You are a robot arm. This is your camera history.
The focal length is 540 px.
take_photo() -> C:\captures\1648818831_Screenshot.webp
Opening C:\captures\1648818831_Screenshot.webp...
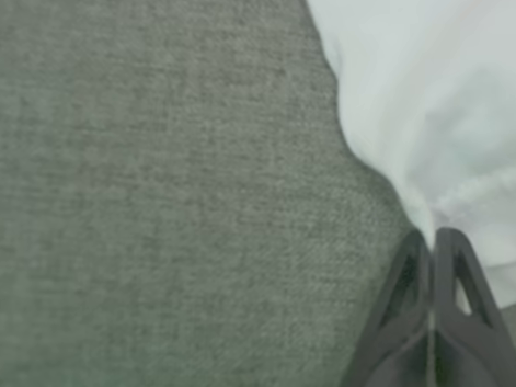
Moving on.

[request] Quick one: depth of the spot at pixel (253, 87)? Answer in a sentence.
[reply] From where the picture was taken, the spot at pixel (253, 87) is about 11.0 cm away.
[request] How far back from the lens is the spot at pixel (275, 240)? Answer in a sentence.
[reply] The spot at pixel (275, 240) lies at roughly 10.3 cm from the camera.
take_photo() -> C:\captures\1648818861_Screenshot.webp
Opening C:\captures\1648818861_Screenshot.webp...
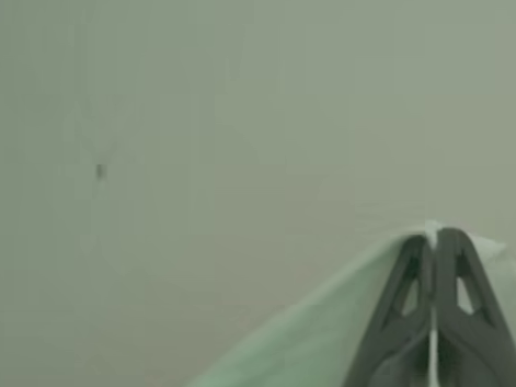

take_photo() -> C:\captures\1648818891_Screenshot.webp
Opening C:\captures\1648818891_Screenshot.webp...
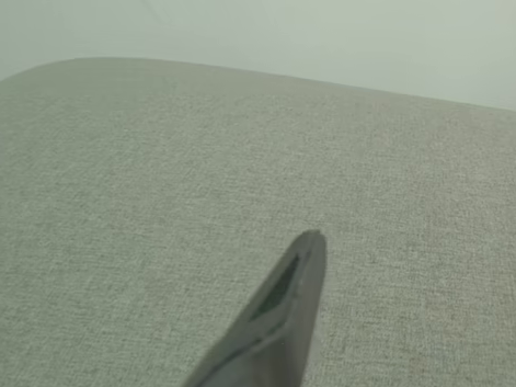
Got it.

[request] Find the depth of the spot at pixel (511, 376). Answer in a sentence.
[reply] The z-distance from the camera to the spot at pixel (511, 376) is 20.1 cm.
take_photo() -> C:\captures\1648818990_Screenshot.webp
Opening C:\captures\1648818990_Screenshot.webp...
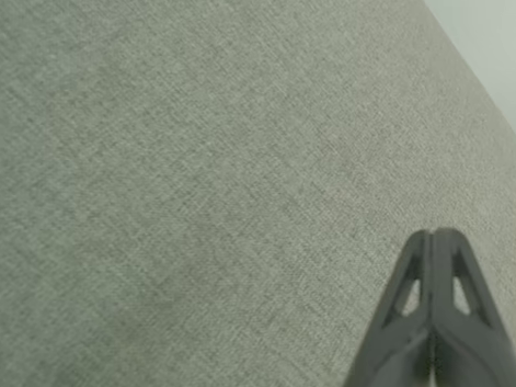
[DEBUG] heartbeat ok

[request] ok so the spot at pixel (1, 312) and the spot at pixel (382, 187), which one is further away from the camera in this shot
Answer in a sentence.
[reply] Of the pair the spot at pixel (1, 312) and the spot at pixel (382, 187), the one farther out is the spot at pixel (382, 187).
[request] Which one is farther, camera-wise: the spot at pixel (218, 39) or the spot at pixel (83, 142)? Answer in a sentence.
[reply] In terms of distance to the camera, between the spot at pixel (218, 39) and the spot at pixel (83, 142) the larger belongs to the spot at pixel (218, 39).
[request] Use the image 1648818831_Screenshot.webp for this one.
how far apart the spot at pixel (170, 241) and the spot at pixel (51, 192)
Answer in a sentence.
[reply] The distance separating the spot at pixel (170, 241) and the spot at pixel (51, 192) is roughly 2.1 cm.
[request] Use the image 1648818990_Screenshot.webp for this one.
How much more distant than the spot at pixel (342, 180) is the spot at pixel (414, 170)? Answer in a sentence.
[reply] The distance from the camera to the spot at pixel (414, 170) minus the distance to the spot at pixel (342, 180) comes out to 4.6 cm.
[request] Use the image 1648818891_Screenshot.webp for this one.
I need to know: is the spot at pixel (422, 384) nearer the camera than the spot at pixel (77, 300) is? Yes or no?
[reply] yes
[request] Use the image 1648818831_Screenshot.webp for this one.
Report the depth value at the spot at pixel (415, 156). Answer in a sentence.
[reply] The picture puts the spot at pixel (415, 156) at a depth of 9.9 cm.
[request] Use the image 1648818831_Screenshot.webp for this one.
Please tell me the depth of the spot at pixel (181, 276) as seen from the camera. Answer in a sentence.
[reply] The spot at pixel (181, 276) lies at roughly 10.1 cm from the camera.
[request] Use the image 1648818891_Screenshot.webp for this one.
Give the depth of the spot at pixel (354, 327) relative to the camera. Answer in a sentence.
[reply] The picture puts the spot at pixel (354, 327) at a depth of 23.2 cm.
